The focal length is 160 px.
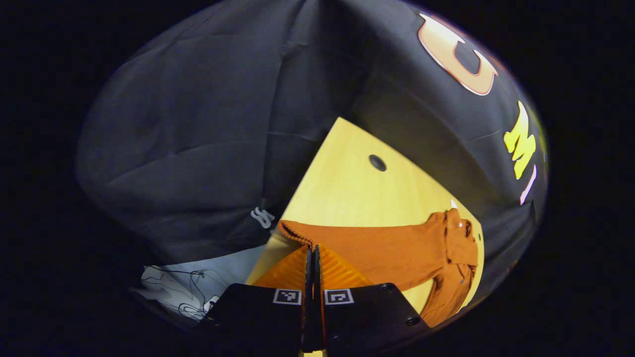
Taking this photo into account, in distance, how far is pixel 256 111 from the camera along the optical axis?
0.365 m

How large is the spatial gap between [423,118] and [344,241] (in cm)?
41.7

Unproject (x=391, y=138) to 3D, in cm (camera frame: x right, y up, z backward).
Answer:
(23.5, 15.4, -44.2)

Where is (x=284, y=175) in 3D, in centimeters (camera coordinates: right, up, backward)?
(-12.5, 2.9, -61.0)

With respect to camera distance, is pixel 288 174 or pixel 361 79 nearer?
pixel 361 79

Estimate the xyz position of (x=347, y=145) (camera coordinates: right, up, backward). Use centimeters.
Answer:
(6.9, 9.2, -34.1)

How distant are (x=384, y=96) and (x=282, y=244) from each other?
0.438 meters

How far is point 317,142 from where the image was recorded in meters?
0.530

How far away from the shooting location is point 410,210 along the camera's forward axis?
295mm

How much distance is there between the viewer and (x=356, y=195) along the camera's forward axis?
25.4cm

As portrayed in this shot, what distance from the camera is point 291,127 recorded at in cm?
46.7

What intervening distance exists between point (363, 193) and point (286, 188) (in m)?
0.466

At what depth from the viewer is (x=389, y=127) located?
0.414 m

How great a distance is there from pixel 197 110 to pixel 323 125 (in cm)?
37.5

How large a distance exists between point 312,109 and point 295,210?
1.223ft

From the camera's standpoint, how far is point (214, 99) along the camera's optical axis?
0.261m

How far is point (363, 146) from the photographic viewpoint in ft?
1.234

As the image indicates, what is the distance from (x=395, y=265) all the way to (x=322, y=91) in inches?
18.97

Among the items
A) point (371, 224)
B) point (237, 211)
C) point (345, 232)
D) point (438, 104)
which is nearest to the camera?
point (345, 232)

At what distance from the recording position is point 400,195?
31.2cm

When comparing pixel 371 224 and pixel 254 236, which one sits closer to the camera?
pixel 371 224

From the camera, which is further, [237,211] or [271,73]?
[237,211]

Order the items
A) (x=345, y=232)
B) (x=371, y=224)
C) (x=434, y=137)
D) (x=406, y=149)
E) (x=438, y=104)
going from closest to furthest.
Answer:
1. (x=345, y=232)
2. (x=371, y=224)
3. (x=438, y=104)
4. (x=434, y=137)
5. (x=406, y=149)
